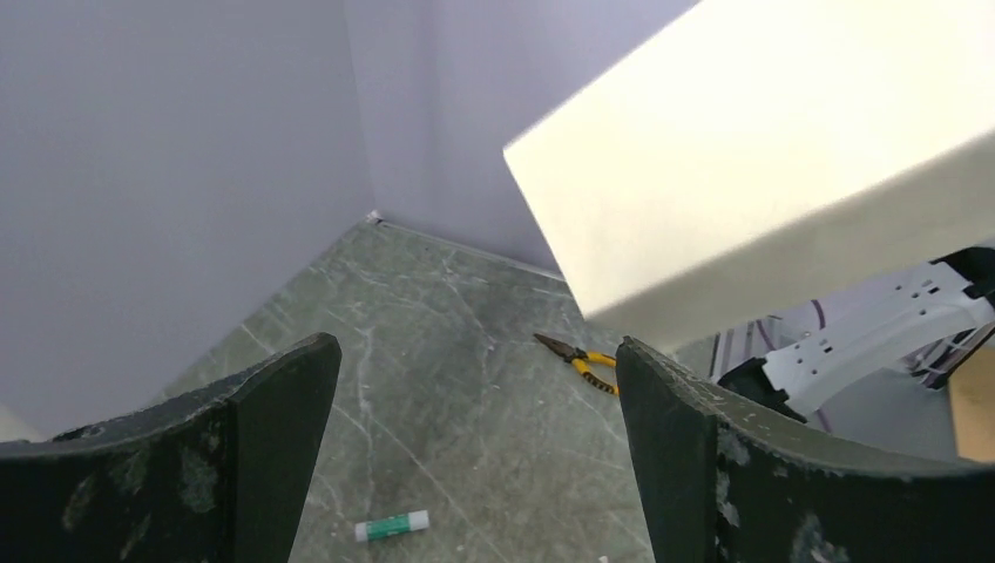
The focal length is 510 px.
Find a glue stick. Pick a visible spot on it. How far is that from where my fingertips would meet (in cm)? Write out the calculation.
Where the fingertips would meet: pixel (475, 344), depth ≈ 14.9 cm
Glue stick: pixel (408, 522), depth ≈ 57.0 cm
Ahead = object depth - fingertip depth = 57.0 - 14.9 = 42.1 cm
Right of the fingertips ≈ -9.3 cm
Down from the fingertips ≈ 25.1 cm
Total distance = sqrt(ahead^2 + right^2 + down^2) = sqrt(42.1^2 + (-9.3)^2 + 25.1^2) = 49.9 cm
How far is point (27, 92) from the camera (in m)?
0.49
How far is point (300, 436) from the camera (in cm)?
12.1
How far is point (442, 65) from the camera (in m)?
0.82
